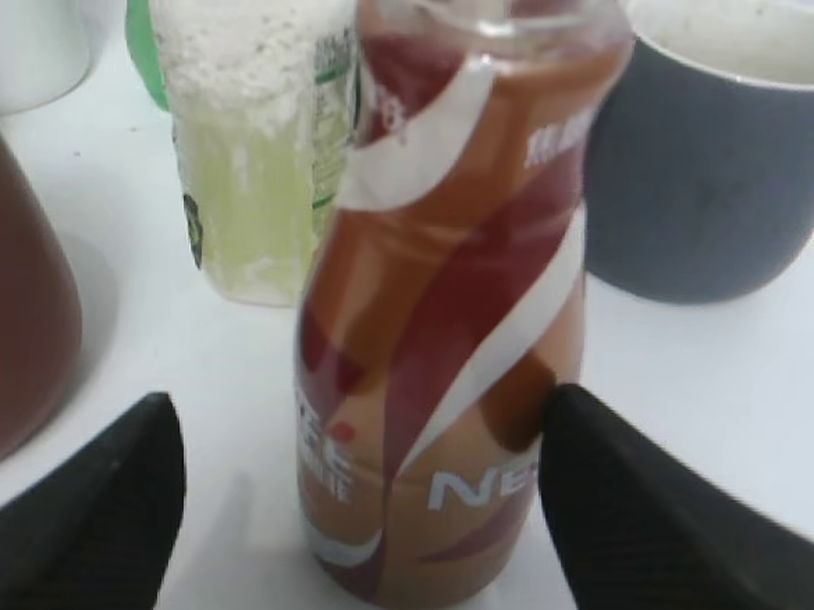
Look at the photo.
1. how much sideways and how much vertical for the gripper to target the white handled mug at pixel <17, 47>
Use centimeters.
Needs 15.3 centimeters to the left and 5.0 centimeters up to point at the white handled mug at pixel <17, 47>.
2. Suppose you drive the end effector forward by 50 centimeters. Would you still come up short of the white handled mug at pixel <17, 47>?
no
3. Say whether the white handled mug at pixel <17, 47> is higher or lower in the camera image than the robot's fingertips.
The white handled mug at pixel <17, 47> is higher in the camera image.
